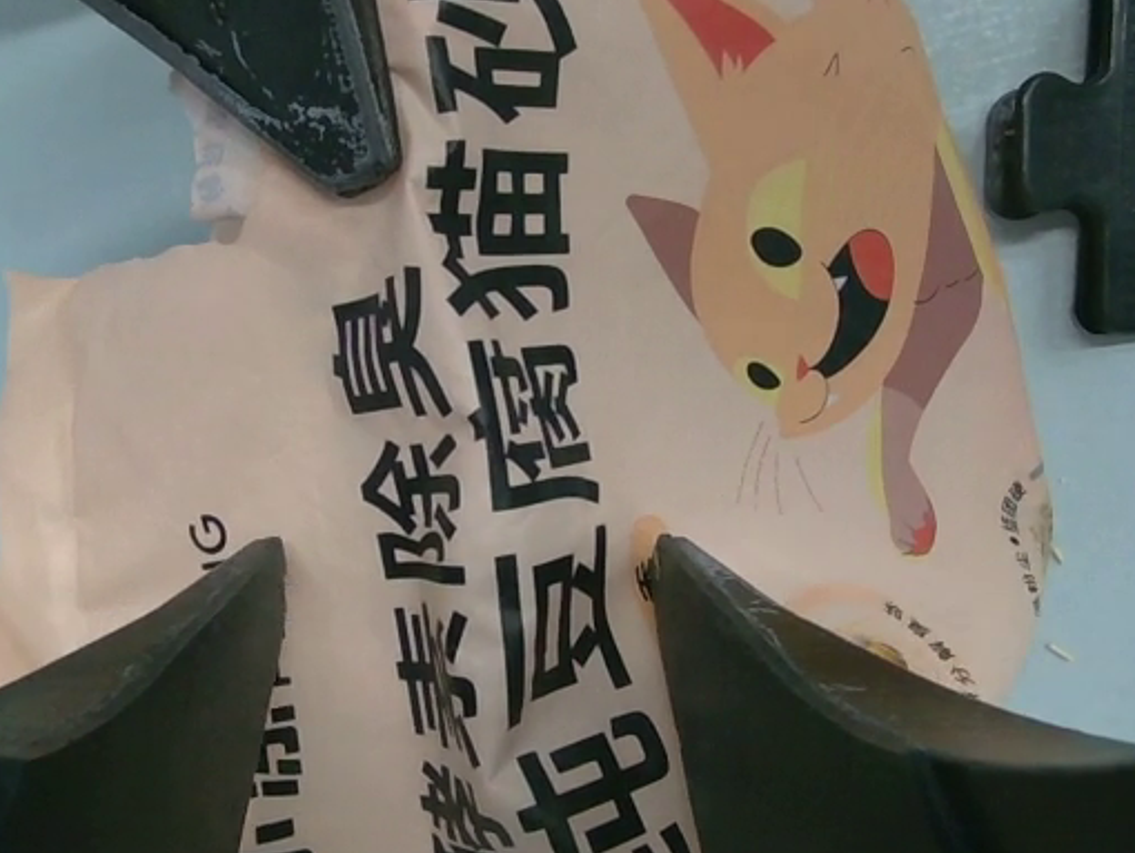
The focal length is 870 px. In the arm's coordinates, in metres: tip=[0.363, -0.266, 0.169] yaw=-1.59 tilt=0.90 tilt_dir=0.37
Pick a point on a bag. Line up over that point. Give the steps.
Bag: at (668, 281)
Going straight down, the gripper lands at: (679, 415)
Gap right in the picture ≈ 0.030 m
Gap up in the picture ≈ 0.037 m
Picture right, in the arm's axes = (cos(yaw), sin(yaw)) = (cos(-1.59), sin(-1.59)) = (-0.019, -1.000)
Picture up, in the arm's axes = (-sin(yaw), cos(yaw)) = (1.000, -0.019)
Move = gap right * picture right + gap up * picture up = 0.030 * (-0.019, -1.000) + 0.037 * (1.000, -0.019) = (0.036, -0.031) m
Target = tip + move = (0.363, -0.266) + (0.036, -0.031) = (0.399, -0.297) m
Distance to move = sqrt(0.036^2 + (-0.031)^2) = 0.048 m
Lined up to begin with (within 0.02 m)? 0.048 >= 0.02, so no
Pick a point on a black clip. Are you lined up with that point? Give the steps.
Black clip: at (1089, 148)
Going straight down, the gripper lands at: (679, 415)
Gap right in the picture ≈ 0.112 m
Gap up in the picture ≈ 0.076 m
Picture right, in the arm's axes = (cos(yaw), sin(yaw)) = (cos(-1.59), sin(-1.59)) = (-0.019, -1.000)
Picture up, in the arm's axes = (-sin(yaw), cos(yaw)) = (1.000, -0.019)
Move = gap right * picture right + gap up * picture up = 0.112 * (-0.019, -1.000) + 0.076 * (1.000, -0.019) = (0.074, -0.113) m
Target = tip + move = (0.363, -0.266) + (0.074, -0.113) = (0.437, -0.379) m
Distance to move = sqrt(0.074^2 + (-0.113)^2) = 0.135 m
Lined up (within 0.02 m)? 0.135 >= 0.02, so no
